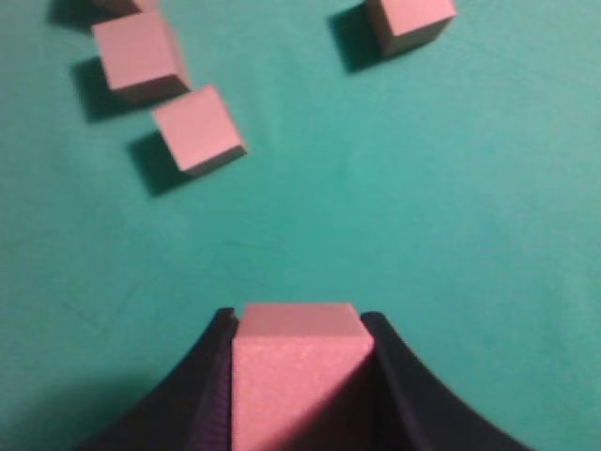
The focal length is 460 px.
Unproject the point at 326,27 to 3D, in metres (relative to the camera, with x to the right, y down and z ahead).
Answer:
(0.012, -0.094, 0.240)

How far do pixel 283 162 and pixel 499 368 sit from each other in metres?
0.15

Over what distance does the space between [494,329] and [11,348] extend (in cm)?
24.8

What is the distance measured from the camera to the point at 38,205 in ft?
0.78

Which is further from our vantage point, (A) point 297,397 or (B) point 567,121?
(B) point 567,121

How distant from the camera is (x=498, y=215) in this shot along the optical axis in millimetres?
240

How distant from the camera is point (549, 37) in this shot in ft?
0.79

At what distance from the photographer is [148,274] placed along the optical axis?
23.8cm

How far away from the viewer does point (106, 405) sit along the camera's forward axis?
9.37 inches

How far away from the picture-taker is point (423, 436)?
0.07m

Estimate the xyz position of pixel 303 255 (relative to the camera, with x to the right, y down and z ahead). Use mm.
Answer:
(1, 24, 239)

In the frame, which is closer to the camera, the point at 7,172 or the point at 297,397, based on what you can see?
the point at 297,397

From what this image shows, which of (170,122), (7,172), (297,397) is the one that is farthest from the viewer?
(7,172)

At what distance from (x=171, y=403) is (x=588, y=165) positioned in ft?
0.79

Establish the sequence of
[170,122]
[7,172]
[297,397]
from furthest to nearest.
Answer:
[7,172]
[170,122]
[297,397]

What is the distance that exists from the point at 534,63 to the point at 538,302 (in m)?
0.12

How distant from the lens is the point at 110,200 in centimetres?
23.7

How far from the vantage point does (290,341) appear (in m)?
0.10

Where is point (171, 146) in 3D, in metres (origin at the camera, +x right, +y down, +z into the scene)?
(-0.059, -0.028, 0.209)

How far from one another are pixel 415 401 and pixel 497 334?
183mm

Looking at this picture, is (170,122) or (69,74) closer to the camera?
(170,122)

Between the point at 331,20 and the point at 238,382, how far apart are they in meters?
0.20

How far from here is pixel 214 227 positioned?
0.783 feet
